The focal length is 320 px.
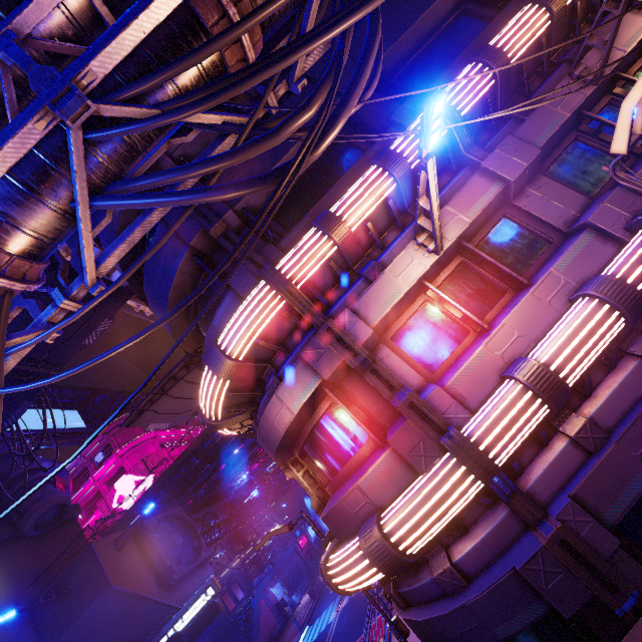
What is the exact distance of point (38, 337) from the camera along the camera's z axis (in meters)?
4.65

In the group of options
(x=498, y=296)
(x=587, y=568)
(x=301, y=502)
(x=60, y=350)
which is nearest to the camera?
(x=587, y=568)

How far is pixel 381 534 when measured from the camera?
206 inches

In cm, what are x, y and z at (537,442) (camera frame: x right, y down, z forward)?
(379, 214, 563)

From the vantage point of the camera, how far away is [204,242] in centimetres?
790

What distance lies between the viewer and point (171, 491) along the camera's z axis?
3469 centimetres

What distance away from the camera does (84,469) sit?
50.9m

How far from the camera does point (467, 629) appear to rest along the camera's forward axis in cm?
514

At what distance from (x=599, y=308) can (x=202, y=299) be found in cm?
856

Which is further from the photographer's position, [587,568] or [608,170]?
[608,170]

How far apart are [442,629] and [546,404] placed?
4.24m

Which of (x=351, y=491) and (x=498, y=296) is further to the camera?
(x=498, y=296)

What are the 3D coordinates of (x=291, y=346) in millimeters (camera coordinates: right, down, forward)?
(-671, 580, 7273)

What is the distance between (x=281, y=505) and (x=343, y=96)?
72.4 metres

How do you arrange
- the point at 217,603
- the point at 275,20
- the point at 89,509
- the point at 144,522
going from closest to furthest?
the point at 275,20 → the point at 217,603 → the point at 144,522 → the point at 89,509

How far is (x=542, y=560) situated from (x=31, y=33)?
11.0 meters

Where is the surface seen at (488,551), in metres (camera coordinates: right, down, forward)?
(2.77, 3.82, 5.32)

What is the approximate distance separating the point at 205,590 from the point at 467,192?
22847mm

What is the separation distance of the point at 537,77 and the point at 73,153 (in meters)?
9.71

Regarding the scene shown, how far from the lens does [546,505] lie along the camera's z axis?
5230 millimetres

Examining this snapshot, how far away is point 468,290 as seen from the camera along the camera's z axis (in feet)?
22.6

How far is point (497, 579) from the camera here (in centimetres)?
486

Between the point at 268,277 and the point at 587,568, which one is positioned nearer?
the point at 587,568
